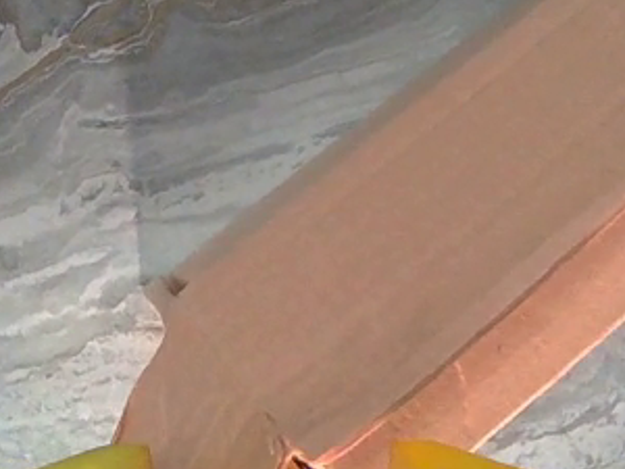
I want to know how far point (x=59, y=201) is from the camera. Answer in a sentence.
The z-distance from the camera to point (x=59, y=201) is 8.0 in.

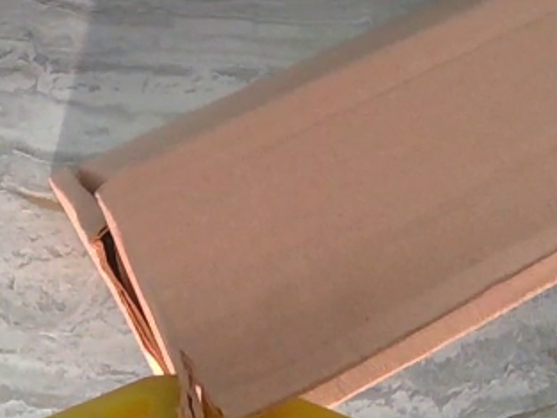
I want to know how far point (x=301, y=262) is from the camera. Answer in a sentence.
The z-distance from the camera to point (x=301, y=262) is 4.1 in.

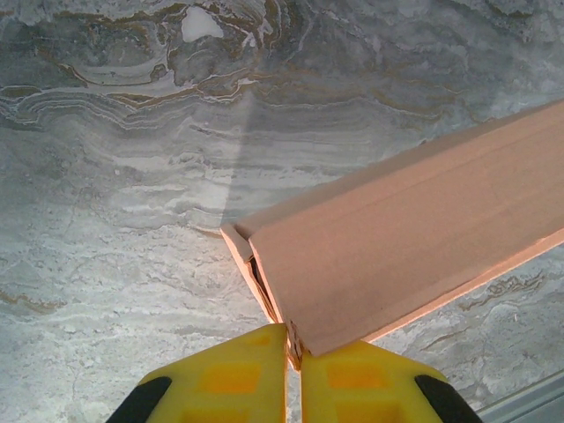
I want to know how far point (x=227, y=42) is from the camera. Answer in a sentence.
The z-distance from the camera to point (x=227, y=42) is 7.4 in.

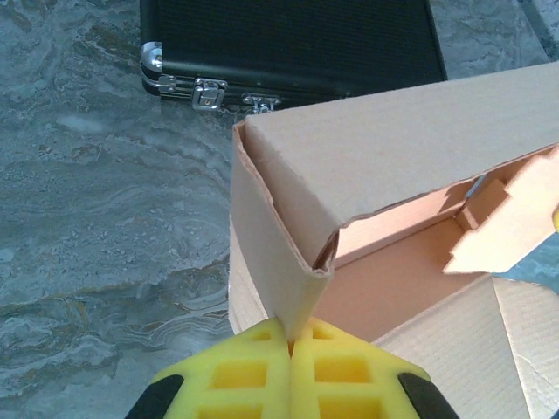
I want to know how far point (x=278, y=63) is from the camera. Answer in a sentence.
The z-distance from the camera to point (x=278, y=63) is 11.2 in.

